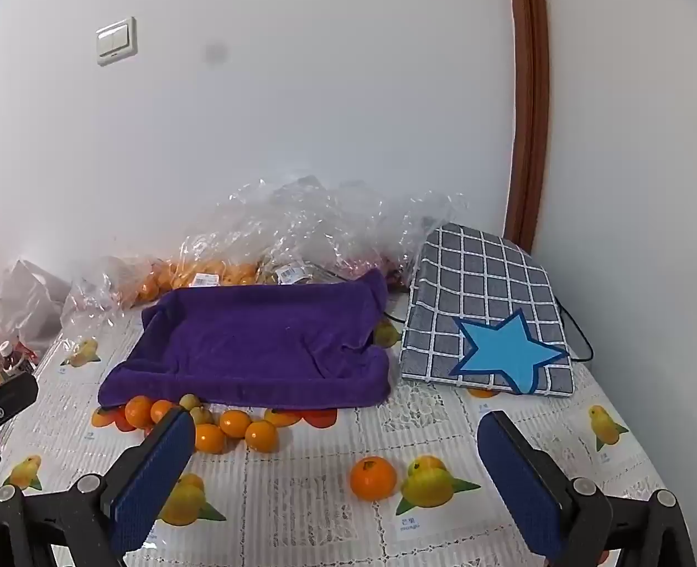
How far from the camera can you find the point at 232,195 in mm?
622

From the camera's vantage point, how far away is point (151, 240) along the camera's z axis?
637 mm

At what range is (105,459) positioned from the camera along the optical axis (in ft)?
0.925

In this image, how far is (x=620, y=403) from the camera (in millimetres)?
406

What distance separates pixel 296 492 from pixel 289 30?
2.275 ft

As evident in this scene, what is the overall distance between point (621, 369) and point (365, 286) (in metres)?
0.457

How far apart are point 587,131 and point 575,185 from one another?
0.358 feet

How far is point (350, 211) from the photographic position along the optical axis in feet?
1.782

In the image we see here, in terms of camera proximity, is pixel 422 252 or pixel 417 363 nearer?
pixel 417 363

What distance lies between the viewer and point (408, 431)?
342 mm

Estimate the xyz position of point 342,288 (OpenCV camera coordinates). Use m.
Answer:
(-0.010, 0.008, 0.533)

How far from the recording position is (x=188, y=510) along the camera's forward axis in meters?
0.247

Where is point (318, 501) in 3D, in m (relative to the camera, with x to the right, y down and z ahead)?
(-0.027, 0.201, 0.269)

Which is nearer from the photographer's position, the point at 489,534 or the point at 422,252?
the point at 489,534

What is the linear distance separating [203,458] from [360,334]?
0.251 metres

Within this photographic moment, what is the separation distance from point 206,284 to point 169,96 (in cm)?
37.4

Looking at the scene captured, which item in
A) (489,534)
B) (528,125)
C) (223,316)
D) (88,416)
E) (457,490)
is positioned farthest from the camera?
(528,125)

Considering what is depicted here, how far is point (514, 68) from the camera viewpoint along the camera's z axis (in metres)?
0.551

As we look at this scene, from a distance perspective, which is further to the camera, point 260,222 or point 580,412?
point 260,222

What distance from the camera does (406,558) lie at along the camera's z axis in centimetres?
21.6

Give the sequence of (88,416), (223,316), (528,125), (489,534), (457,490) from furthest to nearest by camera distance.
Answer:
1. (528,125)
2. (223,316)
3. (88,416)
4. (457,490)
5. (489,534)

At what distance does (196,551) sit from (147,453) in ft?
0.813

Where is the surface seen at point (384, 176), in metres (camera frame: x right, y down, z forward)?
(0.071, -0.211, 0.649)
